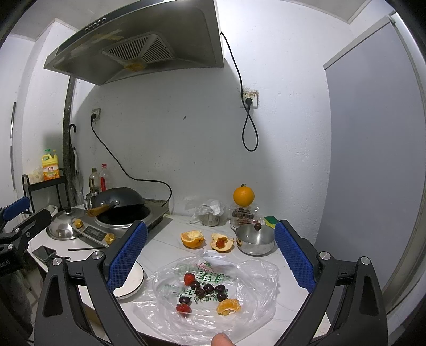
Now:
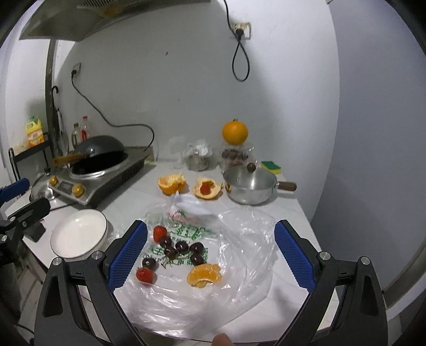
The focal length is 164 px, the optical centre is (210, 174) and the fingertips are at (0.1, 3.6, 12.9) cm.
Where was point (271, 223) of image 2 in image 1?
[275, 268]
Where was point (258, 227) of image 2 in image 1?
[266, 272]
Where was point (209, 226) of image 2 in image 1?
[228, 273]
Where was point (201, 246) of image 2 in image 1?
[223, 287]
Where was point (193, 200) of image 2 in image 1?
[217, 254]
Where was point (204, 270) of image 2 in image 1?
[229, 302]
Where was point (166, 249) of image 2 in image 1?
[197, 290]
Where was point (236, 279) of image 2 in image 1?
[251, 308]
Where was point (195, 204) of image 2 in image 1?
[218, 257]
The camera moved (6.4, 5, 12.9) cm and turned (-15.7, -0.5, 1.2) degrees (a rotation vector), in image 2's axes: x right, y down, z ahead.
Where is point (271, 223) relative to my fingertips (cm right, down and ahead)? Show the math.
Same point in image 1: (275, 268)
Lens distortion: too large to triangulate
Depth by eye ≈ 25.9 cm
Right of the camera ≈ 10.5 cm
Down from the camera ≈ 8.5 cm
From the fingertips = (right, down, depth) - fingertips = (10.5, 8.5, 25.9) - (0.1, 3.6, 12.9) = (10.4, 4.9, 13.0) cm
Between the fingers? no
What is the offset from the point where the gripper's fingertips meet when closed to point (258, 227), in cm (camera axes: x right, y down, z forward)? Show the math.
Same point in image 1: (266, 272)
Lens distortion: too large to triangulate
Depth by eye ≈ 24.7 cm
Right of the camera ≈ 7.8 cm
Down from the camera ≈ 8.6 cm
From the fingertips = (right, down, depth) - fingertips = (7.8, 8.6, 24.7) - (0.1, 3.6, 12.9) = (7.7, 5.0, 11.8) cm
Between the fingers? no
